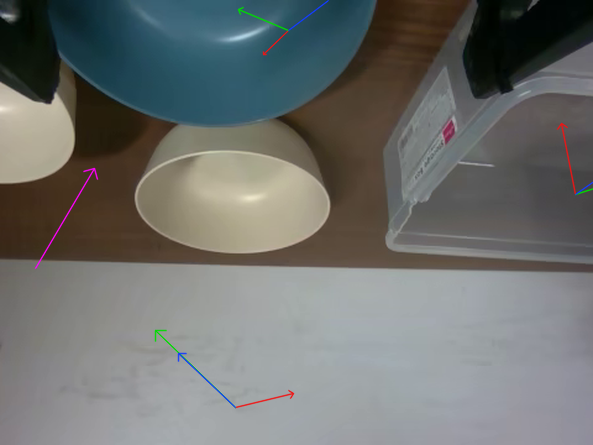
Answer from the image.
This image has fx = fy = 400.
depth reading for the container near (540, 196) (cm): 40.2
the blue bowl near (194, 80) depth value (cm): 25.7
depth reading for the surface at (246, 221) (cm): 43.1
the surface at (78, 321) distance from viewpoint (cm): 56.1
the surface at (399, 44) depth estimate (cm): 29.0
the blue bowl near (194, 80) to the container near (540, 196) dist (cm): 34.3
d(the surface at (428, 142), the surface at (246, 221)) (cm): 21.4
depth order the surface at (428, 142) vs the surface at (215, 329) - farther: surface at (215, 329)
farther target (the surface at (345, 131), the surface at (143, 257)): surface at (143, 257)
